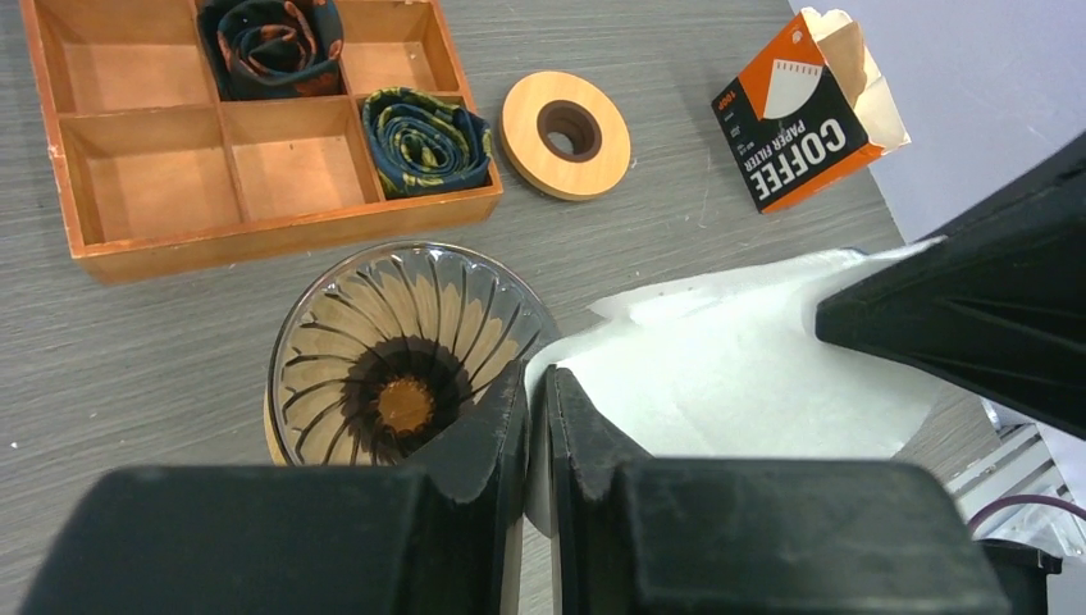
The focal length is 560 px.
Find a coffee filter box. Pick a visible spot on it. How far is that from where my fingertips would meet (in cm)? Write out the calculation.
Where the fingertips would meet: at (533, 377), depth ≈ 14.9 cm
Coffee filter box: at (799, 122), depth ≈ 49.9 cm
Forward = object depth - fingertip depth = 49.9 - 14.9 = 35.0 cm
Right of the fingertips ≈ 23.6 cm
Down from the fingertips ≈ -18.9 cm
Total distance = √(forward² + right² + down²) = √(35.0² + 23.6² + (-18.9)²) = 46.3 cm
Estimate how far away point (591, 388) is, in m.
0.15
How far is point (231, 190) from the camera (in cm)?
38.0
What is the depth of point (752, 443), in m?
0.17
